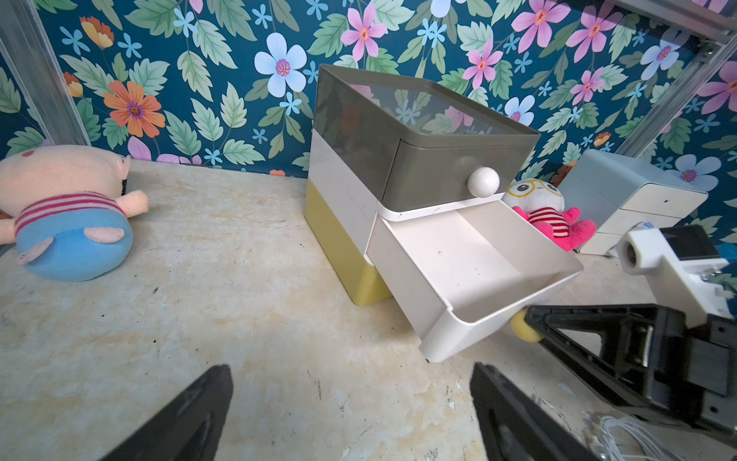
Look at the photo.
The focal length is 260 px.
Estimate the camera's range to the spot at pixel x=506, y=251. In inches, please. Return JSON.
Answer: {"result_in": 12.4}
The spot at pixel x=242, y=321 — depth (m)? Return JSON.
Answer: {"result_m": 0.288}
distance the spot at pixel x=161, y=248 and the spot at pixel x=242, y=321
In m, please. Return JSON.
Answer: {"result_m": 0.154}
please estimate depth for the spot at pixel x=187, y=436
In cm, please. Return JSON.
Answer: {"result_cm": 7.2}
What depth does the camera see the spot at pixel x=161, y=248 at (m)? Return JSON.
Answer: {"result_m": 0.336}
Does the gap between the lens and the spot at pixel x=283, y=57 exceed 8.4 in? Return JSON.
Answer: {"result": true}
